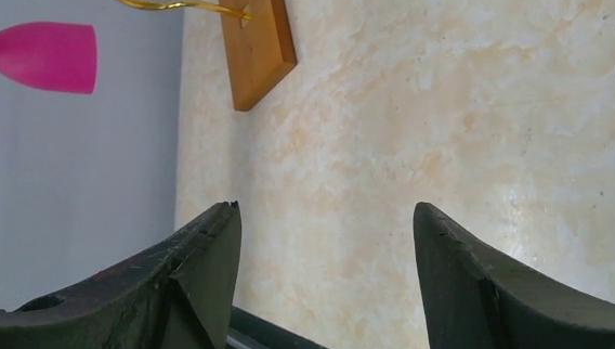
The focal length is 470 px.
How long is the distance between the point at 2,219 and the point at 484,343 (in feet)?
2.62

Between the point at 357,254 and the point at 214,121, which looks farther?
the point at 214,121

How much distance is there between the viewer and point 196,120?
0.75 metres

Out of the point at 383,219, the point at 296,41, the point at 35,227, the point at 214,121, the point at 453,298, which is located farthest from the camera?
the point at 35,227

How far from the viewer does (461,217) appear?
34.3 centimetres

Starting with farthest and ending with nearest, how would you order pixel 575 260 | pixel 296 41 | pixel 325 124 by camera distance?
pixel 296 41, pixel 325 124, pixel 575 260

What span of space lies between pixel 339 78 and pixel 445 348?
14.95 inches

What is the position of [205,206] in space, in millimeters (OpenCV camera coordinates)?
(-151, 47, 710)

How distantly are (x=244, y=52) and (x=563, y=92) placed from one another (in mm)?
402

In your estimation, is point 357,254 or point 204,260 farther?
point 357,254

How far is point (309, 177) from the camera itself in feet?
1.64

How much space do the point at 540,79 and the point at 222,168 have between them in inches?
18.38

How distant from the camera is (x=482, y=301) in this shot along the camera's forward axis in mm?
80

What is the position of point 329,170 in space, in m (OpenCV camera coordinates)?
(0.023, -0.004, 0.471)

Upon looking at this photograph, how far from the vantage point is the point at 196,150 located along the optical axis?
749 mm

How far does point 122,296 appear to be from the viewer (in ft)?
0.25

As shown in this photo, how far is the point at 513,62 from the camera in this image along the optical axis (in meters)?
0.31

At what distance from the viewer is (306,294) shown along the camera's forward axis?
1.631 ft

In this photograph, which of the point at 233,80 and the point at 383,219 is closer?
the point at 383,219

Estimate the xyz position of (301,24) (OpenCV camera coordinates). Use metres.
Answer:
(-0.006, -0.169, 0.520)

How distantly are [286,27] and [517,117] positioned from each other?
311 mm

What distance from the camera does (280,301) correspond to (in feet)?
1.76

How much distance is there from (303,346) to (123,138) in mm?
502
